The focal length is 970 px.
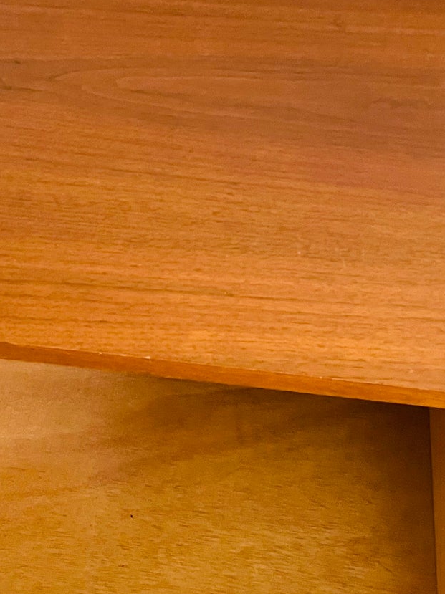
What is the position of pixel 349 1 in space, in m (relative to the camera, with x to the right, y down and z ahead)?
(0.10, -0.24, 0.82)

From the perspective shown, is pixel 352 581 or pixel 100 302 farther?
pixel 352 581

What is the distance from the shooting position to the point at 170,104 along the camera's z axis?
728mm

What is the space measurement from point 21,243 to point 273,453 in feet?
1.13

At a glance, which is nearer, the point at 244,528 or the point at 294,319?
the point at 294,319

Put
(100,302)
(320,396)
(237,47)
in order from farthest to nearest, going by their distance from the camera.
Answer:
(320,396) → (237,47) → (100,302)

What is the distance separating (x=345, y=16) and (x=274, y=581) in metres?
0.47

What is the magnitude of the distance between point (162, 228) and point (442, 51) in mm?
294

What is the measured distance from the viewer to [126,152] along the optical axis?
70 centimetres

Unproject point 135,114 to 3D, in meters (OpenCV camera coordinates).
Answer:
(-0.07, -0.14, 0.72)

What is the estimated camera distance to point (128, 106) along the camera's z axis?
72cm

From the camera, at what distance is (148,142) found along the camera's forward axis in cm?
70

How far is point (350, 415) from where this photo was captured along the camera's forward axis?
90 cm

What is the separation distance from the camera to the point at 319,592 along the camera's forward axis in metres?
0.81

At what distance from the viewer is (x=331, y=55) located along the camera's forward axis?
0.78 metres

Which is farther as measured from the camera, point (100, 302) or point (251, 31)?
point (251, 31)

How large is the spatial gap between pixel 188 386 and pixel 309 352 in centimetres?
30

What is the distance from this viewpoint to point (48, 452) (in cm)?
84

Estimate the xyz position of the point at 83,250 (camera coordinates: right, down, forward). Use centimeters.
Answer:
(-9, -3, 64)

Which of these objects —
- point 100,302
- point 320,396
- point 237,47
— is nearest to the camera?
point 100,302

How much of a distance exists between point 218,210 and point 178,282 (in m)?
0.07

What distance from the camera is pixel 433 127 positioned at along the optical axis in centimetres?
75

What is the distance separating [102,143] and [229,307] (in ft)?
0.54
